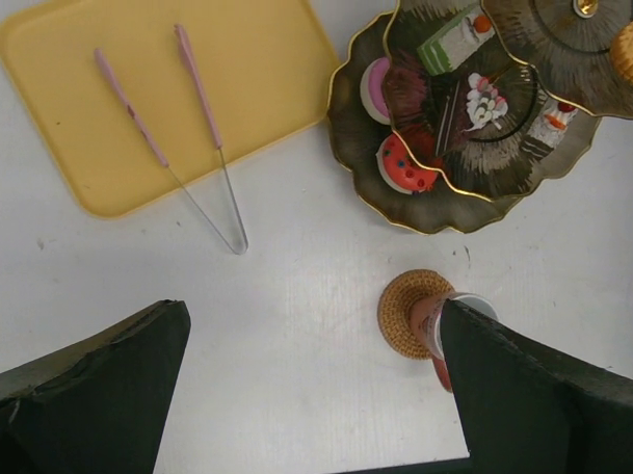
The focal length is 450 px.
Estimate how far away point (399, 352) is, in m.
0.498
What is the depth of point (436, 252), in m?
0.509
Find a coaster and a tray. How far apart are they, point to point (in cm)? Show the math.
Coaster: at (418, 285), depth ≈ 50.0 cm
Tray: at (265, 54), depth ≈ 48.0 cm
Difference across the image ≈ 29.8 cm
Depth difference = 50.0 - 48.0 = 2.0 cm
Total distance = √(difference across the image² + depth difference²) = √(29.8² + 2.0²) = 29.9 cm
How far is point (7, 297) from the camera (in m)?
0.434
